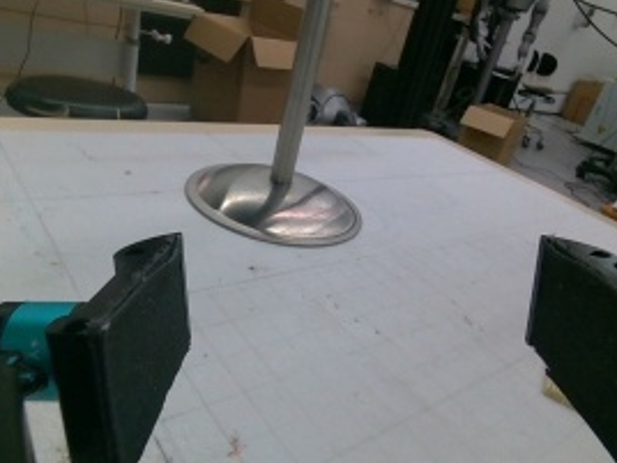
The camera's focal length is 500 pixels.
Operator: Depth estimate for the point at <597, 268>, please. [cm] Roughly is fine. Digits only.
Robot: 8
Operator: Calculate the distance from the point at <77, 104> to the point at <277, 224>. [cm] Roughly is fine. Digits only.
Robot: 95
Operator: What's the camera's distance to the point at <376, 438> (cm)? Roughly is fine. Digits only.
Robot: 23
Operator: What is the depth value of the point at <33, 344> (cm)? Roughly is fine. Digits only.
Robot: 7
